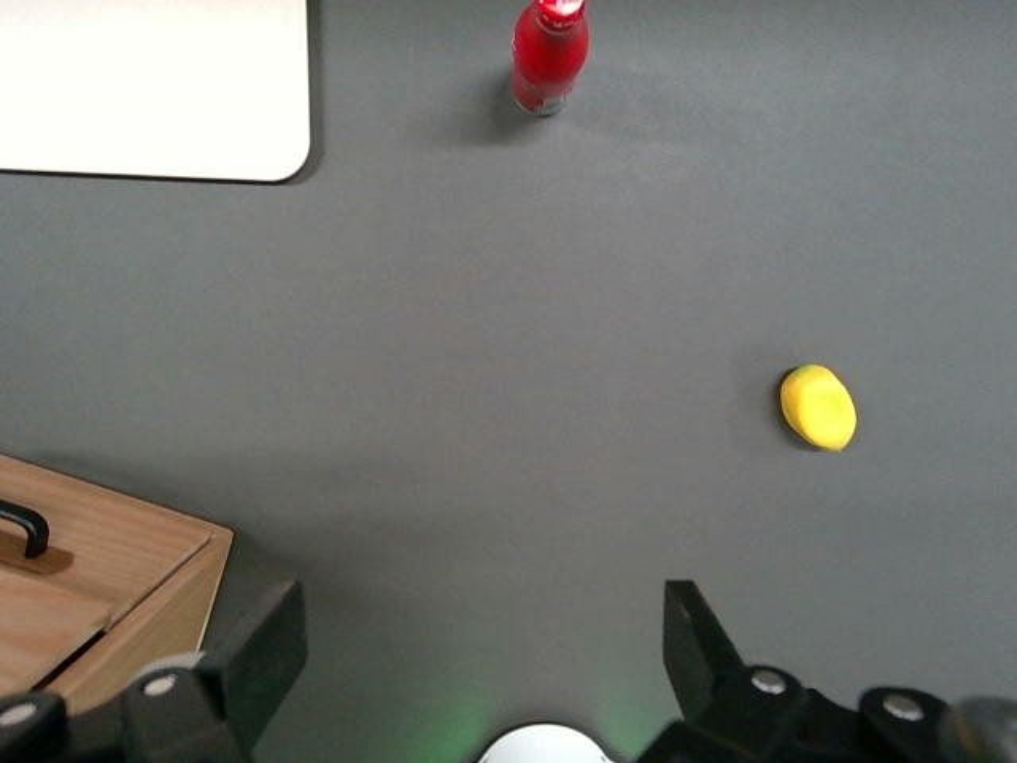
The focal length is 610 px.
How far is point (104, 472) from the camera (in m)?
0.58
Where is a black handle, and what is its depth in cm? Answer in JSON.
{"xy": [19, 515], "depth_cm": 44.7}
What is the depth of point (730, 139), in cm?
53.8
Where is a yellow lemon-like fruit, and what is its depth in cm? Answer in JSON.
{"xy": [817, 404], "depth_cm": 54.4}
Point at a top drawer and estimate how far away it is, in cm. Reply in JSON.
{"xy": [118, 544], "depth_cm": 50.3}
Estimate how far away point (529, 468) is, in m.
0.59
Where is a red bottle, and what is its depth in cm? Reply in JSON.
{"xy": [552, 32], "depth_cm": 36.6}
